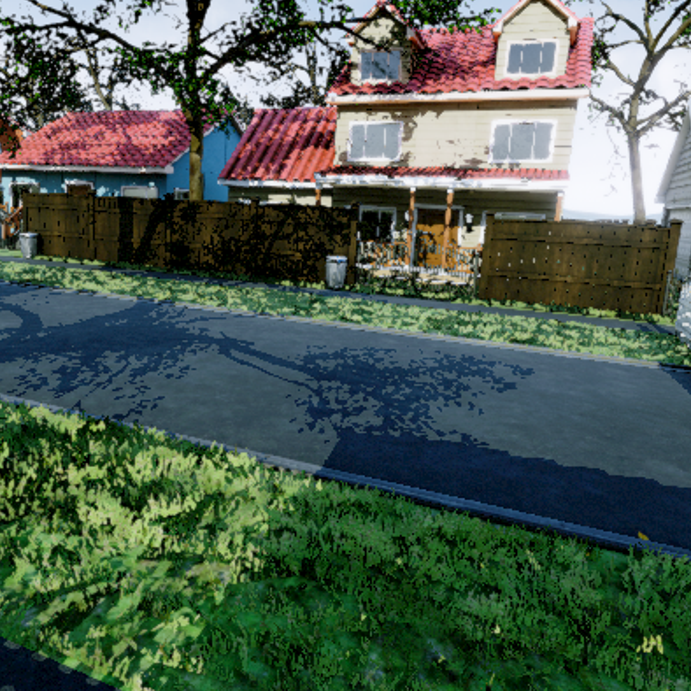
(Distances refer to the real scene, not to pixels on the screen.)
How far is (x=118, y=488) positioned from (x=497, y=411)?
16.2 feet

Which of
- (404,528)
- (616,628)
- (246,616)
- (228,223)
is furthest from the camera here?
(228,223)

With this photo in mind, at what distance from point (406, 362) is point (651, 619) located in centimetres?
621

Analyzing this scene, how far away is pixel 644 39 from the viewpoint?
30951 millimetres

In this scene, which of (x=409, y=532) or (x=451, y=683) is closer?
(x=451, y=683)

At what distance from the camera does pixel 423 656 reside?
331cm

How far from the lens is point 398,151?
1989 cm

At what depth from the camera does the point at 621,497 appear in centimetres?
560

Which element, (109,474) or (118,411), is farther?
(118,411)

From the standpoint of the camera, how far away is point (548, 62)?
17.9m

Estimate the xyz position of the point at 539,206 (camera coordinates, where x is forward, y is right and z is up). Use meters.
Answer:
(18.90, 6.36, 4.67)

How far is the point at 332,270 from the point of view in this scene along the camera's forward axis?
660 inches

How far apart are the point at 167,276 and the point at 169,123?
12.7 meters

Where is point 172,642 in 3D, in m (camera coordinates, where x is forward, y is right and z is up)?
(3.19, -0.98, -1.66)

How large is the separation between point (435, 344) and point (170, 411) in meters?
6.01

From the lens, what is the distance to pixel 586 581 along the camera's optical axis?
160 inches

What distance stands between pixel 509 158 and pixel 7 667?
19274 millimetres

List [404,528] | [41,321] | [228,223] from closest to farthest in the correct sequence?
[404,528], [41,321], [228,223]

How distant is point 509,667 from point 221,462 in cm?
324

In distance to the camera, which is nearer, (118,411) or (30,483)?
(30,483)

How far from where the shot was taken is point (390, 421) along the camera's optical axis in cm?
703

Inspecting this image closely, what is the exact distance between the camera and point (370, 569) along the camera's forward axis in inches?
161

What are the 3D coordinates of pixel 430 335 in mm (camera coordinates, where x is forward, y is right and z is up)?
(12078, 1763, 235)
